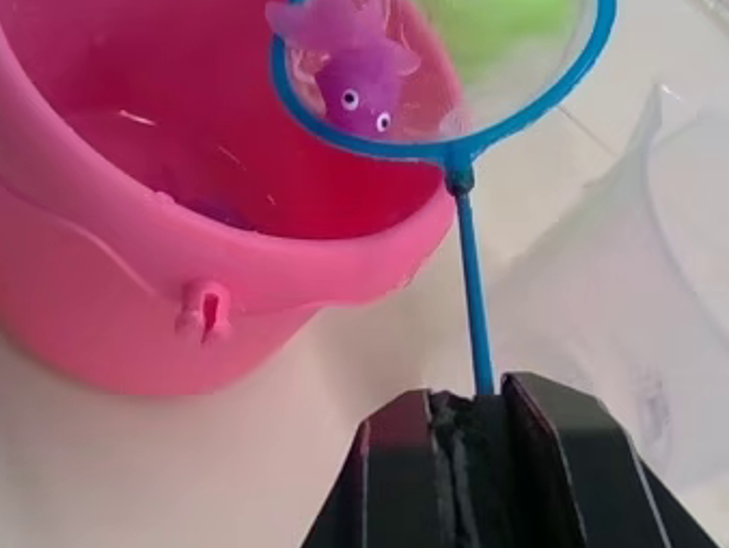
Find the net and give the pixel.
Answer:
[443, 22]

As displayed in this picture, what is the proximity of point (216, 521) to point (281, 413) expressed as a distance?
3.6cm

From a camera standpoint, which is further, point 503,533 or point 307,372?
point 307,372

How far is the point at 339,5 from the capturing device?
18.5cm

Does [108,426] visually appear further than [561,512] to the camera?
Yes

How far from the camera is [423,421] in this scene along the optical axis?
0.076 m

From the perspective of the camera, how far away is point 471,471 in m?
0.074

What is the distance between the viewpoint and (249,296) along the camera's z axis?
161 mm

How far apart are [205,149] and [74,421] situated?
8.7 centimetres

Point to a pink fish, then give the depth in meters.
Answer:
(348, 63), 0.181 meters

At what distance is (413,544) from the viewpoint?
0.060m

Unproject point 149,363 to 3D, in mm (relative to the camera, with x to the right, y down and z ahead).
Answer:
(-48, 21, 194)

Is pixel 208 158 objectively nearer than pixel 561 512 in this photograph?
No

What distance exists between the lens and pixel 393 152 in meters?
0.172

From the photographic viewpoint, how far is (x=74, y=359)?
0.200 meters

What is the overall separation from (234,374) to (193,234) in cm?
6.9

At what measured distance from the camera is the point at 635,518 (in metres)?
0.062

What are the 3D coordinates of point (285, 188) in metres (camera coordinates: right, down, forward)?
(-0.022, -0.023, 0.240)

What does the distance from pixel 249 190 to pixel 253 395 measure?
6.0 centimetres
